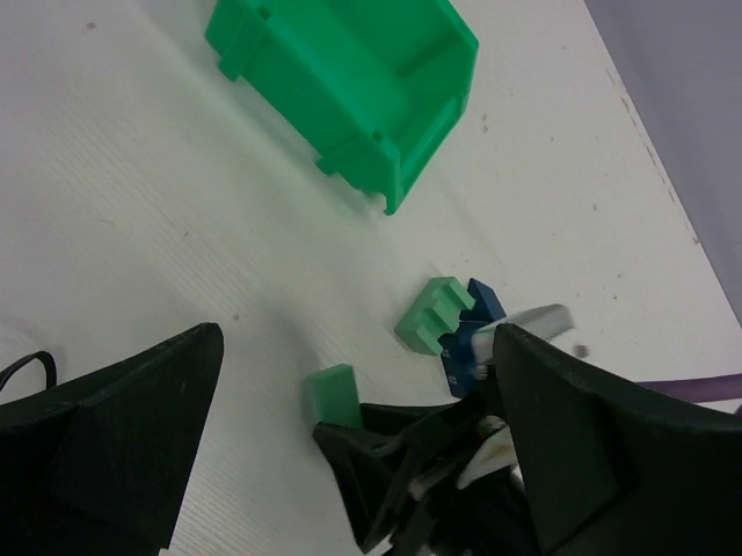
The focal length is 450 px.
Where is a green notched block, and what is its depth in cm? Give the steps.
Location: (431, 317)
Edge pixels: (411, 350), (458, 282)
Size in the image = sqrt((458 - 411)**2 + (350 - 282)**2) = 83 px
True size ~ 6.5 cm
Depth = focal length * true size / size in the image = 450 * 6.5 / 83 = 35.2 cm
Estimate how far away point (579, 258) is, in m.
0.482
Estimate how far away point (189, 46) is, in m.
0.292
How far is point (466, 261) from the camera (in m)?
0.403
